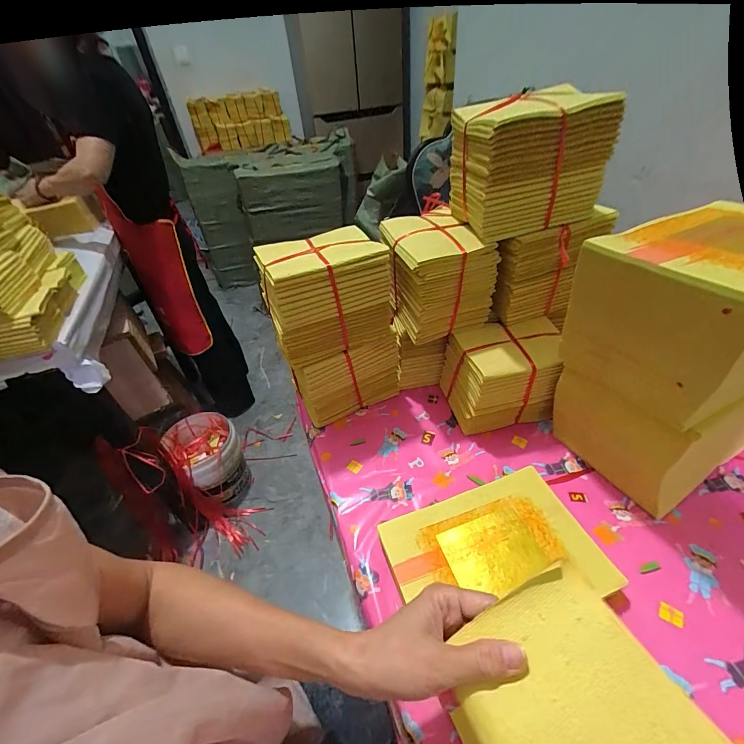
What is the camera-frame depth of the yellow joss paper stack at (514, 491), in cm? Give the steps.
Opposite edges: (390, 571), (620, 571)
True span parallel to the image plane ≈ 27.2 cm
Span in the image = 620 - 390 = 230 px
Focal length ≈ 360 px
Distance = focal length · true span / span in the image = 360 · 27.2 / 230 = 42.6 cm
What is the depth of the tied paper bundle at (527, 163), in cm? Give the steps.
Opposite edges: (451, 141), (618, 141)
True span parallel to the image plane ≈ 21.4 cm
Span in the image = 618 - 451 = 167 px
Distance = focal length · true span / span in the image = 360 · 21.4 / 167 = 46.1 cm
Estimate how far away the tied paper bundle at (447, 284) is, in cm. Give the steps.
Opposite edges: (417, 216), (444, 338)
True span parallel to the image plane ≈ 19.3 cm
Span in the image = √((444 - 417)² + (338 - 216)²) = 125 px
Distance = focal length · true span / span in the image = 360 · 19.3 / 125 = 55.6 cm
